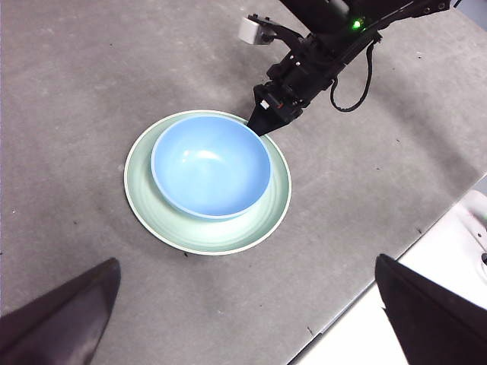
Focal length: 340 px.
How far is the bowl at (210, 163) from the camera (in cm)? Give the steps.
Physical size ≈ 14.3 cm
Edge pixels: (151, 166), (270, 166)
Apparent size = 270 − 151 = 119 px
Depth = focal length × physical size ÷ apparent size = 340 × 14.3 ÷ 119 = 40.9 cm
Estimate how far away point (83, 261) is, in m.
0.36
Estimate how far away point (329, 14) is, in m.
0.34
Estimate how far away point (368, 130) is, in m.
0.56
